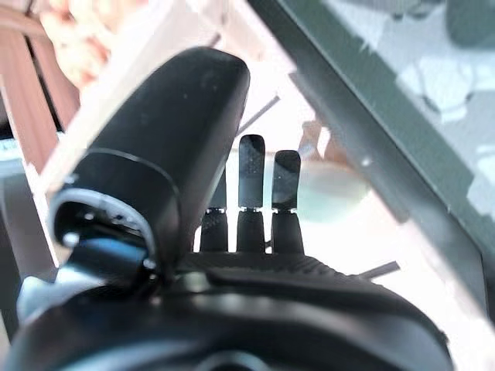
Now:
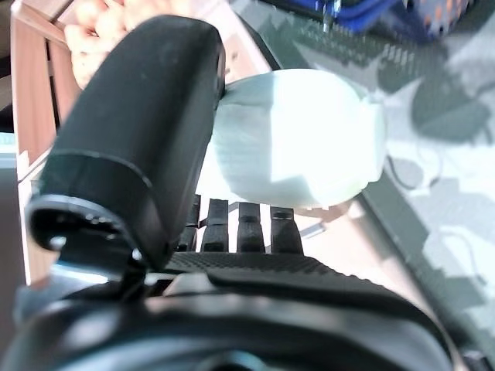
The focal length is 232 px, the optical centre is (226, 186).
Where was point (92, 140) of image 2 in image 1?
moved
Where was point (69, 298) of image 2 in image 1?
on the gripper
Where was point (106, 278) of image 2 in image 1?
moved
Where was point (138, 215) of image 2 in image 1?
on the gripper
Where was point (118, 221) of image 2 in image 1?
on the gripper
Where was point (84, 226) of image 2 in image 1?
on the gripper
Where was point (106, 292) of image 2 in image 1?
on the gripper
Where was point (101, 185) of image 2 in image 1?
on the gripper
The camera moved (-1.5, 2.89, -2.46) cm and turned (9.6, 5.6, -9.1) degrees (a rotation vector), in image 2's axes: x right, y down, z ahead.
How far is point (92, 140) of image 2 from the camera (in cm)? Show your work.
Match in image 1: it moved, so can't triangulate
Depth: about 5.2 cm
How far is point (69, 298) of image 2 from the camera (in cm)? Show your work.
Match in image 1: it moves with the camera, so can't triangulate
Depth: about 4.9 cm
